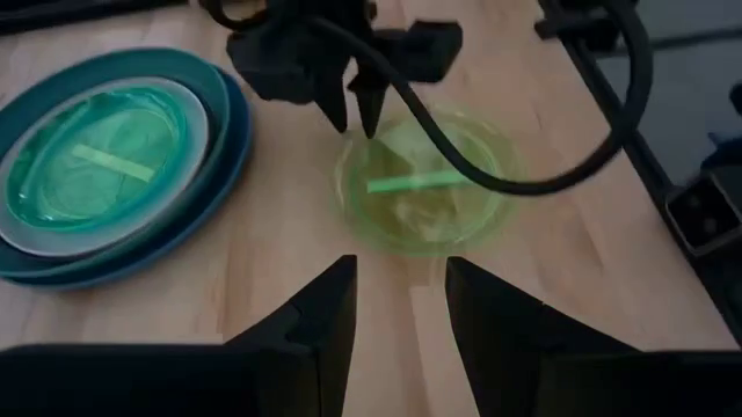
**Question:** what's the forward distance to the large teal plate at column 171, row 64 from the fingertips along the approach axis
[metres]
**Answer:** About 0.307 m

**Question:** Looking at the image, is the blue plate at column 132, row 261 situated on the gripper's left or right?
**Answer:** Left

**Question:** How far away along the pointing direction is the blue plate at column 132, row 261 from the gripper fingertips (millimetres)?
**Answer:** About 157 mm

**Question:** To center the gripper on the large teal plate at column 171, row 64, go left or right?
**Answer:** Left

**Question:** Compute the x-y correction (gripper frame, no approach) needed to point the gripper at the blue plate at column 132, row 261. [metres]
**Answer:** Left by 0.194 m / down by 0.077 m

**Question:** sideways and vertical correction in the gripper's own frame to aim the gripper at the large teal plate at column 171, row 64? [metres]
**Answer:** Left by 0.216 m / up by 0.068 m

